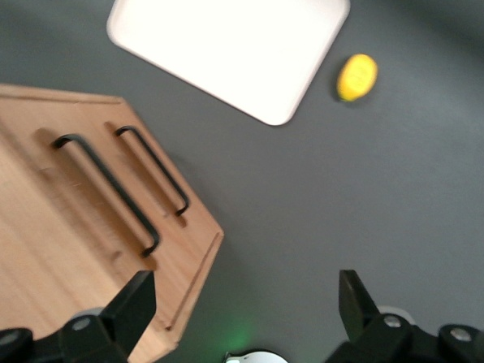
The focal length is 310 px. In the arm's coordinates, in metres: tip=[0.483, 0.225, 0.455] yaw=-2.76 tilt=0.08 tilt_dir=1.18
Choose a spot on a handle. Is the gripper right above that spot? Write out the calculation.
Handle: at (60, 141)
Going straight down, the gripper lands at: (272, 151)
Offset right in the picture ≈ -0.227 m
Offset up in the picture ≈ 0.052 m
Picture right, in the arm's axes = (cos(yaw), sin(yaw)) = (cos(-2.76), sin(-2.76)) = (-0.928, -0.372)
Picture up, in the arm's axes = (-sin(yaw), cos(yaw)) = (0.372, -0.928)
Move = offset right × picture right + offset up × picture up = -0.227 × (-0.928, -0.372) + 0.052 × (0.372, -0.928) = (0.230, 0.036) m
Target = tip + move = (0.483, 0.225) + (0.230, 0.036) = (0.713, 0.261) m
Distance to move = √(0.230² + 0.036²) = 0.233 m
Lined up (within 0.02 m)? 0.233 ≥ 0.02, so no
